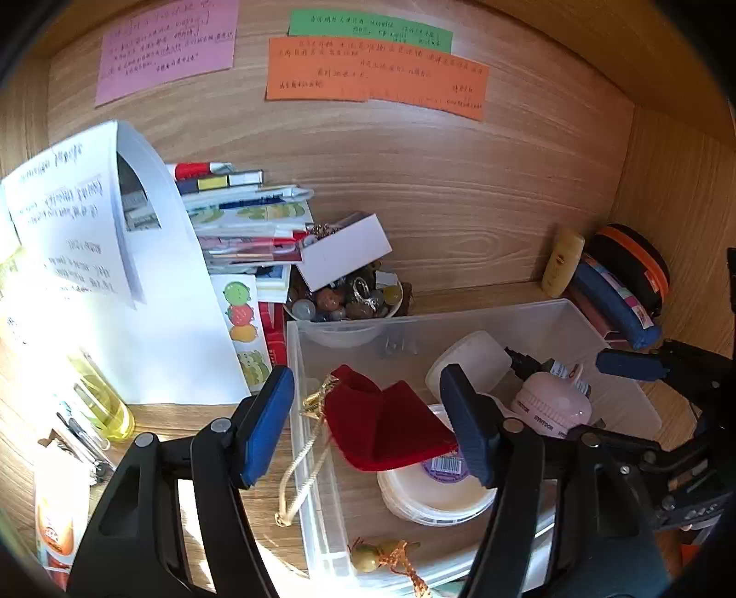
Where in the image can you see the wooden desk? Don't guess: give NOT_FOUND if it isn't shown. [460, 202]
